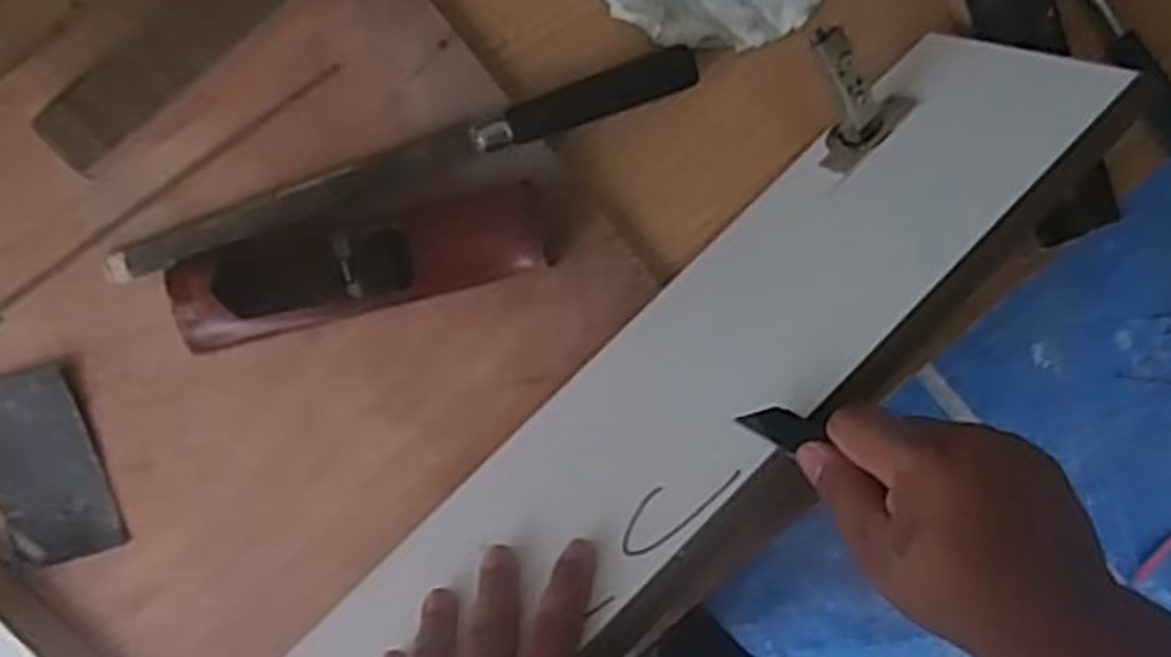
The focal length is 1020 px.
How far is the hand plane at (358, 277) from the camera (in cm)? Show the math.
Edges: (171, 312), (548, 220)
Real size: about 20.2 cm
Size in pixels = sqrt((548 - 171)^2 + (312 - 220)^2) = 388 px
Distance = focal length * real size / size in pixels = 1020 * 20.2 / 388 = 53.1 cm
